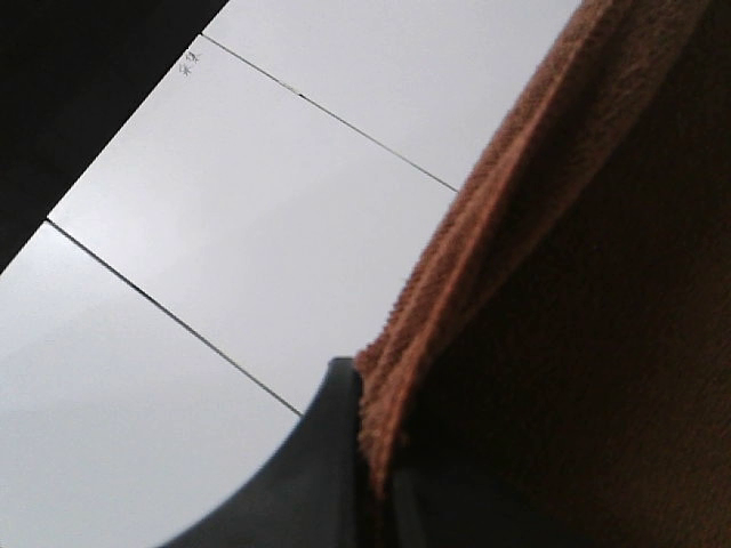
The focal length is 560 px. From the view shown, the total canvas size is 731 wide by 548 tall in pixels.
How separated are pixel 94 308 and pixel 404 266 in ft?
1.390

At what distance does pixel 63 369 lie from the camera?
746mm

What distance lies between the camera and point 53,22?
2.587m

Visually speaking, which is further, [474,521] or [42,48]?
[42,48]

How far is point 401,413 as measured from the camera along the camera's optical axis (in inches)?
3.55

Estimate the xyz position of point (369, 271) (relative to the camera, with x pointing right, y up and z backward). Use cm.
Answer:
(0.8, -2.9, -73.3)

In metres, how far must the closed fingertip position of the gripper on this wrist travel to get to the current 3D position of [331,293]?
0.610

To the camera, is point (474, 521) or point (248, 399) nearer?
point (474, 521)

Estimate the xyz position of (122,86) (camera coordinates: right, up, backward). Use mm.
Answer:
(-1080, 732, -2553)

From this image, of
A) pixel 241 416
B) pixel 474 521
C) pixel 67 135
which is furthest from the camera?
pixel 67 135

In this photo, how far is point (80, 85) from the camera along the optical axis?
253.1cm

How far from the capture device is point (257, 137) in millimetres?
820

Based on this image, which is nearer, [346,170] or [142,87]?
[346,170]

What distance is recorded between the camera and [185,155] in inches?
32.60

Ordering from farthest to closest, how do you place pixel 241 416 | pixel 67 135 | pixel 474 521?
1. pixel 67 135
2. pixel 241 416
3. pixel 474 521

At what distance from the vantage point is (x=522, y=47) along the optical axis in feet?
2.650

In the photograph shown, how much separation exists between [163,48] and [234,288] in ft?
7.321

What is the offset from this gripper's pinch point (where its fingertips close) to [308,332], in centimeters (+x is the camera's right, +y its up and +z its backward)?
(-6.9, -7.5, -59.6)

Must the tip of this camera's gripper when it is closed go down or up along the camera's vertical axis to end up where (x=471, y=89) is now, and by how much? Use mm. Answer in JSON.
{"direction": "up", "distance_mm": 257}

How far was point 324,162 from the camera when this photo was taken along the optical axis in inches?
31.16

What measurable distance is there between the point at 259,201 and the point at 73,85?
218.5 centimetres

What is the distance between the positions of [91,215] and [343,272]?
1.258 feet

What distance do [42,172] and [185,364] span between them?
2.092m

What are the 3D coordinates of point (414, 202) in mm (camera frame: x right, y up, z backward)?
(68, 62, -754)

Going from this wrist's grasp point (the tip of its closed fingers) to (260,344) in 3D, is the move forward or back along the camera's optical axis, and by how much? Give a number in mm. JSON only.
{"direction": "forward", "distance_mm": 600}

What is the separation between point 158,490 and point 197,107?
0.532 meters

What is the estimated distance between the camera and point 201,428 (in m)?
0.692
